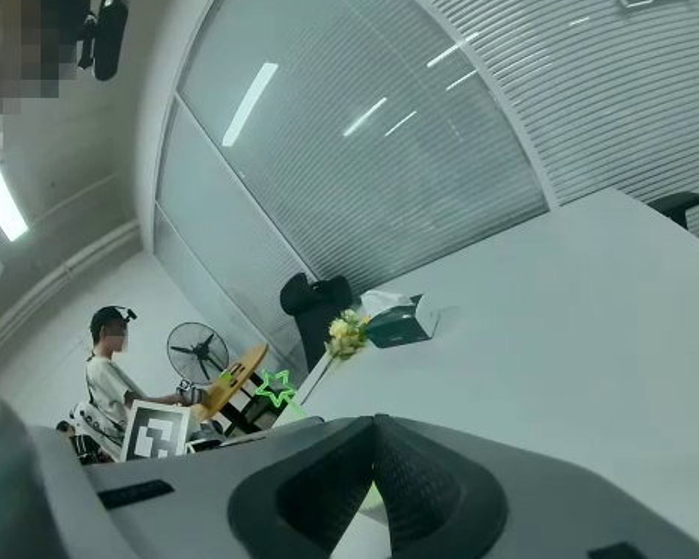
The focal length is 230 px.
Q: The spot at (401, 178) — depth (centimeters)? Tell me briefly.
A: The spot at (401, 178) lies at roughly 76.1 centimeters from the camera.
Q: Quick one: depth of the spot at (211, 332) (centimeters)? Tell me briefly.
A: The camera sees the spot at (211, 332) at a depth of 234.4 centimeters.
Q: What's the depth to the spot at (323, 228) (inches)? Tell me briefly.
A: In this image, the depth of the spot at (323, 228) is roughly 41.0 inches.
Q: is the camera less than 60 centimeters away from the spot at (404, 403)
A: yes
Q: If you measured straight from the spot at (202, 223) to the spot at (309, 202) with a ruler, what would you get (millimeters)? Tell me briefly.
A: Going straight from the spot at (202, 223) to the spot at (309, 202) covers 1019 millimeters.
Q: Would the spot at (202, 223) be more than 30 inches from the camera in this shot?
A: yes
